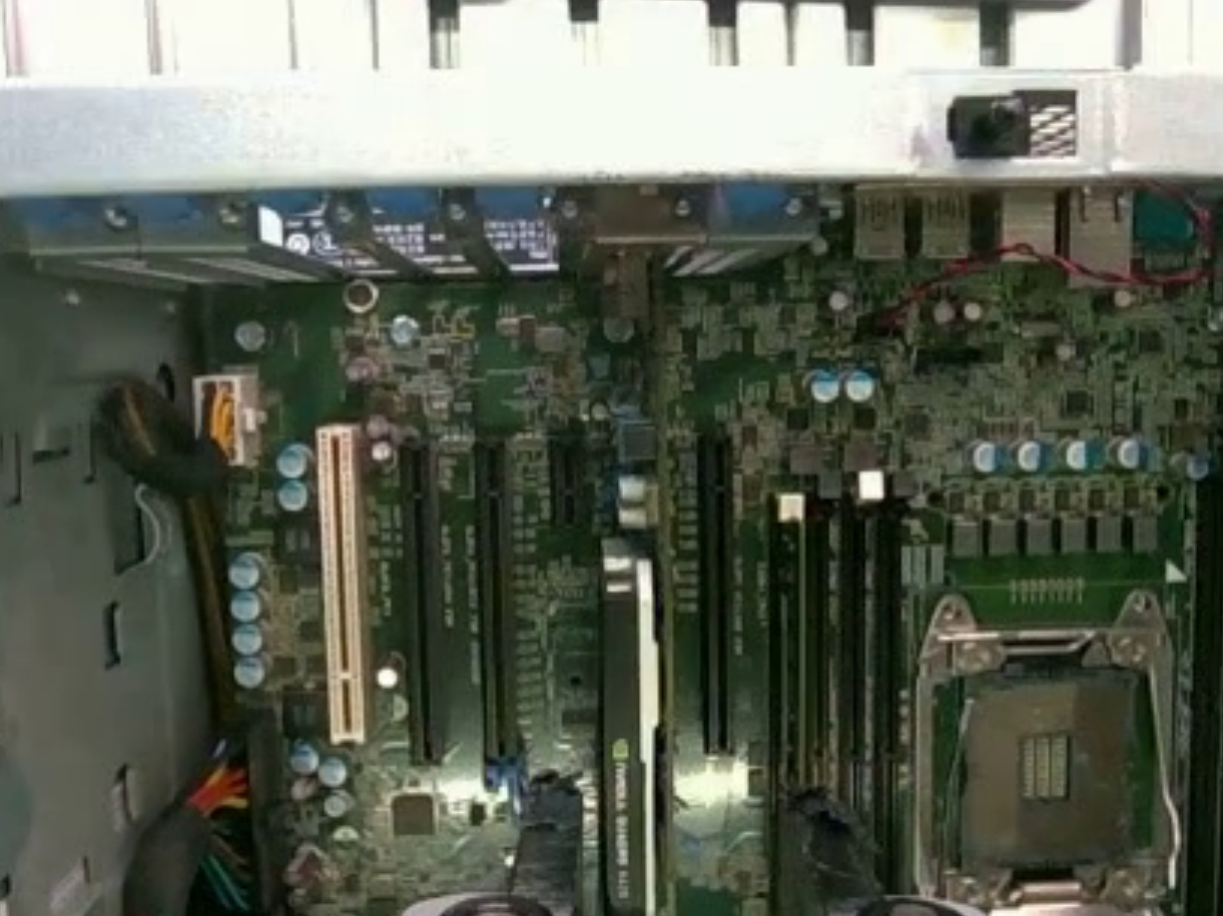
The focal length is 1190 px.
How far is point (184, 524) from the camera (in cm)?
31.6
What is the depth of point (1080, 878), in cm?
34.3
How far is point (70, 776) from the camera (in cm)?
24.4
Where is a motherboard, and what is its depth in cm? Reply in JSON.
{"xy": [695, 539], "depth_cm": 33.0}
